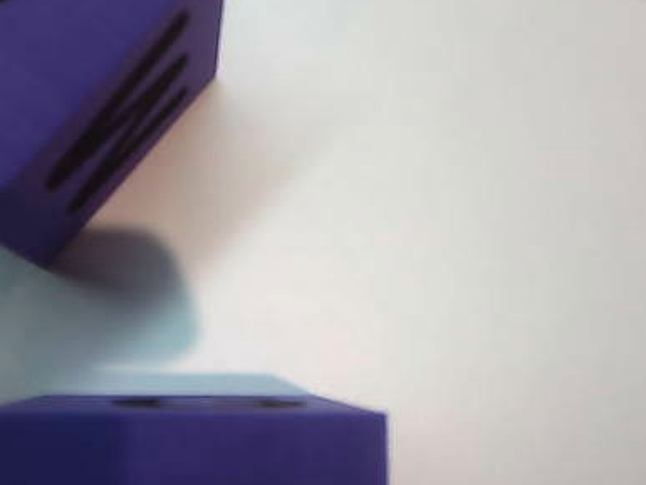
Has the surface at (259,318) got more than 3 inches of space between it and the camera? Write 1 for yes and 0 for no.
1
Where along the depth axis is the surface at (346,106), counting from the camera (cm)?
Approximately 14.6 centimeters.
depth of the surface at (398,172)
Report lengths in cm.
Depth: 14.6 centimeters.
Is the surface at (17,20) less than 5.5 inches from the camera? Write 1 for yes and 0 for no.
1
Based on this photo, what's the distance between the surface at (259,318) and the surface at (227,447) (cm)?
Just about 5.5 centimeters.
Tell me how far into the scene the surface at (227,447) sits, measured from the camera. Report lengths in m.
That's 0.084 meters.
